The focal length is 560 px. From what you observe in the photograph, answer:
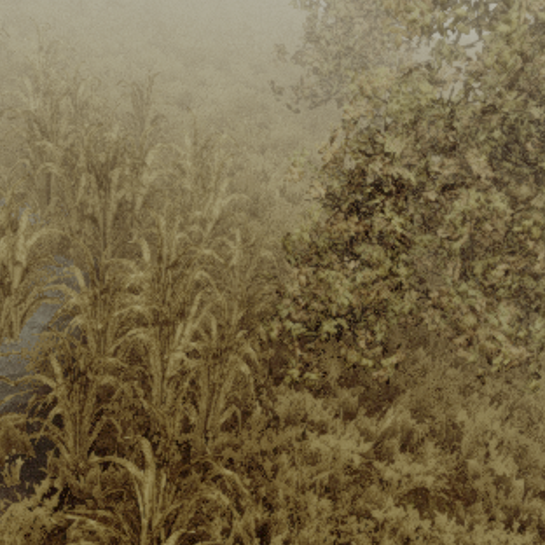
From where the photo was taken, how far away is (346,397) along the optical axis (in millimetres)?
5952

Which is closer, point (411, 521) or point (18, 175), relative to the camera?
point (411, 521)

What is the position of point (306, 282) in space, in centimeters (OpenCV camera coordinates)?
(33, 4, 536)

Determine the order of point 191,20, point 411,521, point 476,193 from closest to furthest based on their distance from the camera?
point 411,521 → point 476,193 → point 191,20

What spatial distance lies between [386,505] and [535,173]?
3271 mm

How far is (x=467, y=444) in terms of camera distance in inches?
224

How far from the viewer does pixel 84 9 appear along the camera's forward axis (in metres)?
13.5

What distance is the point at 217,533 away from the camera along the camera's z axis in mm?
4583

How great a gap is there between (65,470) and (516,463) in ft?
13.4

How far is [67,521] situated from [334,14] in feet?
24.9

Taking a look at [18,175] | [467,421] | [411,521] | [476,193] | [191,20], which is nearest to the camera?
[411,521]

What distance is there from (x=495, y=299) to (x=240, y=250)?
2.61 m

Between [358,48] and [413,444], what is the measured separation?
5705 millimetres

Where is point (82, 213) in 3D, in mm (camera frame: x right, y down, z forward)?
(-2170, -717, 6449)

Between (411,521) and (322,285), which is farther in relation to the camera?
(322,285)

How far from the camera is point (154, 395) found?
201 inches

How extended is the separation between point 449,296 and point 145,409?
122 inches

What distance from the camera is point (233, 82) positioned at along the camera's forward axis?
11742 millimetres

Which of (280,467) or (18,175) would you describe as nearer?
(280,467)

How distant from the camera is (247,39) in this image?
13.8 metres

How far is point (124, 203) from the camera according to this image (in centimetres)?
646

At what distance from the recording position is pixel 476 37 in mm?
22162

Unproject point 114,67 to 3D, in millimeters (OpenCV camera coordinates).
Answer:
(-3155, -4120, 10623)
